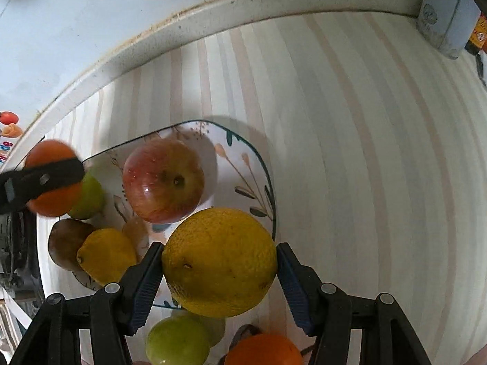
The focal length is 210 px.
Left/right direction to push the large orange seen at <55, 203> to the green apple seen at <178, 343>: right.
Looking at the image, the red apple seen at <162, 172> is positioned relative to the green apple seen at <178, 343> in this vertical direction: up.
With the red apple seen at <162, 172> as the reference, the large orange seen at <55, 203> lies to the left in the picture.
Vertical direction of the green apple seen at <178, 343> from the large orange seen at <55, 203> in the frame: down
